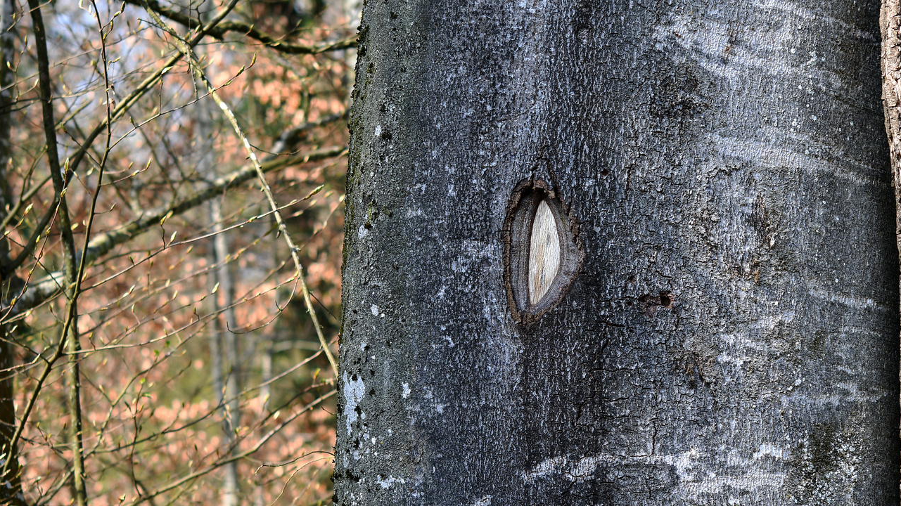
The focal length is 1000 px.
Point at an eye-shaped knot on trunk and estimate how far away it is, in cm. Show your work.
Location: (539, 251)
Edge pixels: (537, 320), (541, 180)
Size in pixels = sqrt((541 - 537)^2 + (320 - 180)^2) = 140 px
Actual size ≈ 14.5 cm
Depth = focal length * actual size / size in pixels = 1000 * 14.5 / 140 = 103.6 cm
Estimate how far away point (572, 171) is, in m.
1.034
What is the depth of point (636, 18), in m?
1.055
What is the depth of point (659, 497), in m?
0.998
